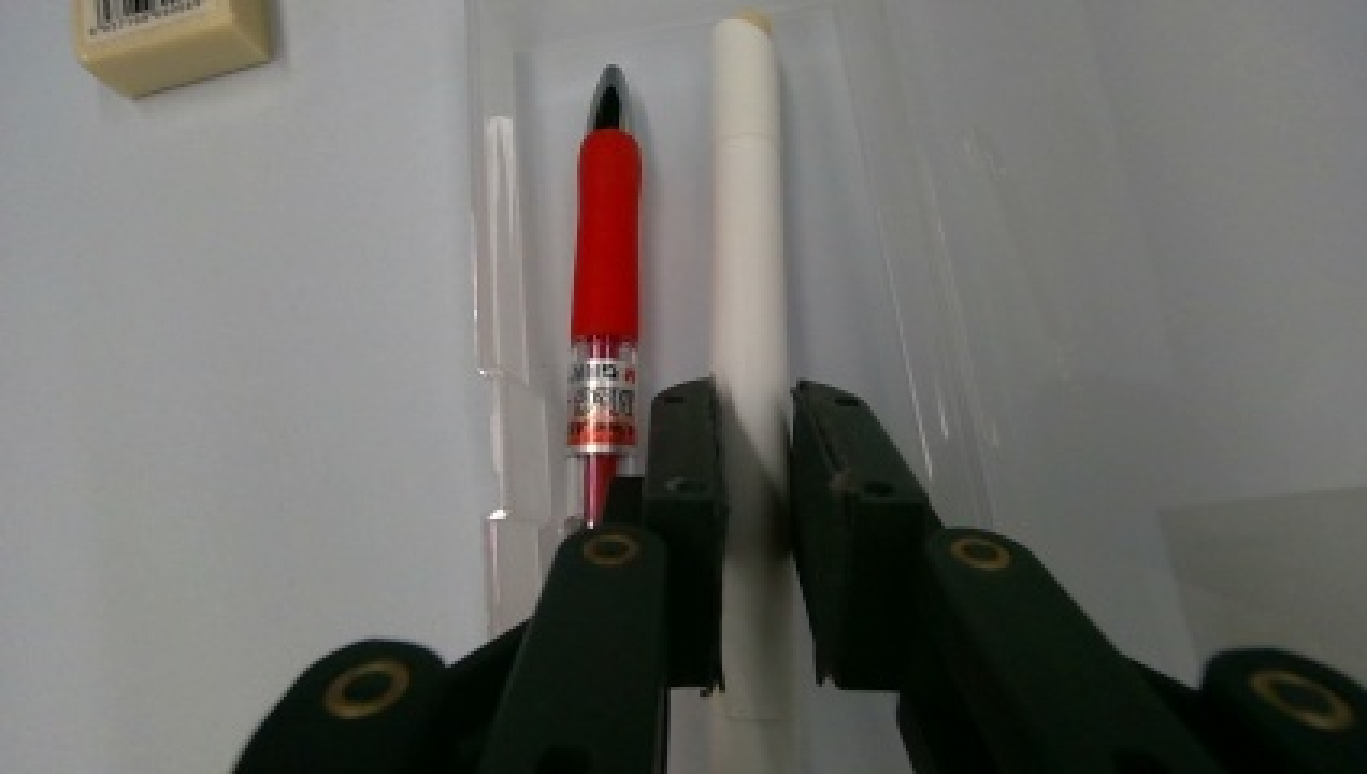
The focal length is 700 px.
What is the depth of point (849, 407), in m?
0.09
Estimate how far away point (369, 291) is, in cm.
13.5
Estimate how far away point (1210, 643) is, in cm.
10.9
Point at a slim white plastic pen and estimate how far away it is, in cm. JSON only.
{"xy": [756, 701], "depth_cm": 8.3}
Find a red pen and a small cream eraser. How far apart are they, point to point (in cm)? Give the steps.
Red pen: at (604, 314), depth ≈ 11.7 cm
Small cream eraser: at (153, 43), depth ≈ 13.8 cm
Offset across the image ≈ 10.8 cm
Depth offset = 13.8 − 11.7 = 2.1 cm
Distance = √(offset across the image² + depth offset²) = √(10.8² + 2.1²) = 11.0 cm
